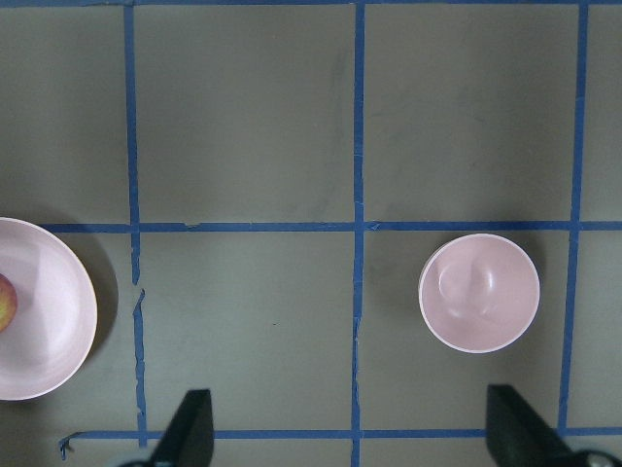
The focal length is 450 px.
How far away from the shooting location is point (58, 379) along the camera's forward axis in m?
0.48

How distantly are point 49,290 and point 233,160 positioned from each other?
248 millimetres

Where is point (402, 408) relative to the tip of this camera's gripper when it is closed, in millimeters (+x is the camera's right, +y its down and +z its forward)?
(91, 140, 356)

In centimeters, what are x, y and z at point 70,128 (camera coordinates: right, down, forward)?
(-25.7, -11.3, 47.9)

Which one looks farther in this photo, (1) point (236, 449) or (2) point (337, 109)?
(1) point (236, 449)

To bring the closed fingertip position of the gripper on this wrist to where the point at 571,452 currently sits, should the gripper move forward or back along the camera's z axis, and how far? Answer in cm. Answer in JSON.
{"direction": "back", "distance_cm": 4.8}

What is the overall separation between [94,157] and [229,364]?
269 mm

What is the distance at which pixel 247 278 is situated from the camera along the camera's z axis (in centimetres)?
49.6

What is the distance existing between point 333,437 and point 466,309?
20.9 centimetres

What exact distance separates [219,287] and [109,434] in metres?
0.22

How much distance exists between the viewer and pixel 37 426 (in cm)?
51.5

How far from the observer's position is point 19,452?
0.52 meters

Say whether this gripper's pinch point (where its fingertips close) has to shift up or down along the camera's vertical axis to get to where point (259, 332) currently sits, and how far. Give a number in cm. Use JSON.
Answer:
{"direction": "down", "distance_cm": 5.0}

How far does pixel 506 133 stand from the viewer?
1.586 ft

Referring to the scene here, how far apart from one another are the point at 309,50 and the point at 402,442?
1.471 feet

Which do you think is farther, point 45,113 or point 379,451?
point 379,451

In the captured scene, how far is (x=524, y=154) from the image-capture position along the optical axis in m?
0.49

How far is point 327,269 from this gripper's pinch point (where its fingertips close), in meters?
0.34

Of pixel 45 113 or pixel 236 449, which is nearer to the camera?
pixel 45 113

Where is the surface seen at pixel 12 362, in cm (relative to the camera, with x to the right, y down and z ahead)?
(-33.5, 14.2, 50.1)

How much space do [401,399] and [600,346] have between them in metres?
0.23

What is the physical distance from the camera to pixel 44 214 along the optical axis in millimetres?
488

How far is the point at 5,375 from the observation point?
0.50 metres

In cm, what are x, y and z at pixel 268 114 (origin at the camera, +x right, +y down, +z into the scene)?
(-4.6, -12.8, 47.9)

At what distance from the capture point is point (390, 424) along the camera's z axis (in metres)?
0.52
